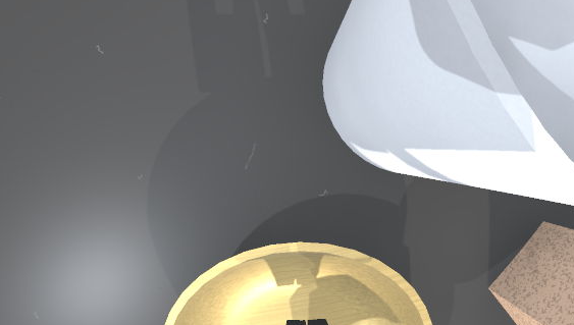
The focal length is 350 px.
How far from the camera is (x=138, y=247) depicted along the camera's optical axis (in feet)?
0.451

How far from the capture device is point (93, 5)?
5.30 inches

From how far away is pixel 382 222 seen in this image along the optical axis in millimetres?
138

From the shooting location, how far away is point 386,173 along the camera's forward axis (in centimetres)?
13.8

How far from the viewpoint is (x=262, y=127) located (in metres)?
0.137

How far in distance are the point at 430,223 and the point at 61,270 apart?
170mm

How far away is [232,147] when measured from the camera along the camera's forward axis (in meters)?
0.137

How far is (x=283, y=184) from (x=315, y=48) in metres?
0.056

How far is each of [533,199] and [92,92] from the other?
0.209 m

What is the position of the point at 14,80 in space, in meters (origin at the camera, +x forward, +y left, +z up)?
(0.135, 0.135, 0.042)

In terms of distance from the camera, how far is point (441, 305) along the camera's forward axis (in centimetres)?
14.0

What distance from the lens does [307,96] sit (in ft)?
0.449

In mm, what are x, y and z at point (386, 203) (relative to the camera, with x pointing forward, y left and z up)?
(138, -41, -16)

